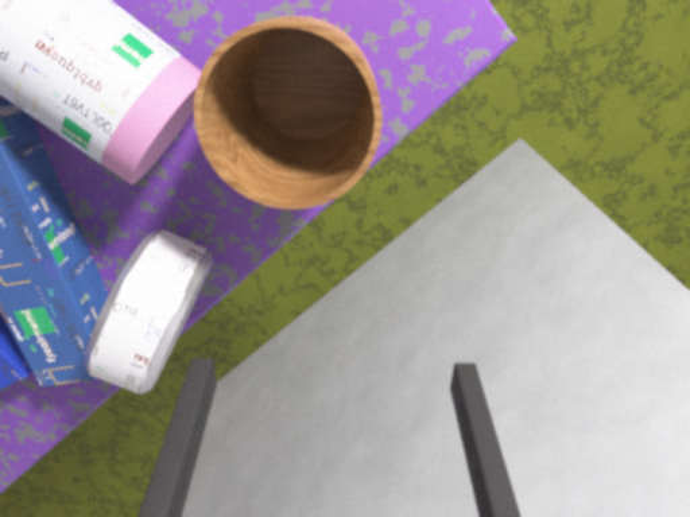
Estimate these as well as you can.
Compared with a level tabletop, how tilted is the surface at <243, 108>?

86 deg

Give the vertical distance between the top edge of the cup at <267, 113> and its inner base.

8.4 cm

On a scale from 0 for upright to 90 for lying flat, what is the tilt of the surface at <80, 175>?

90 deg

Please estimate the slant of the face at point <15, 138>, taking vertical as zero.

0 deg

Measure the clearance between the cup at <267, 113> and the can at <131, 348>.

6.4 cm

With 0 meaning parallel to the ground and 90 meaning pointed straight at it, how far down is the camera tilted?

64 deg

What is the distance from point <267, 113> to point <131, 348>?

13.5 cm

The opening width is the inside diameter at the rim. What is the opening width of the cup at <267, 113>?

6.4 cm

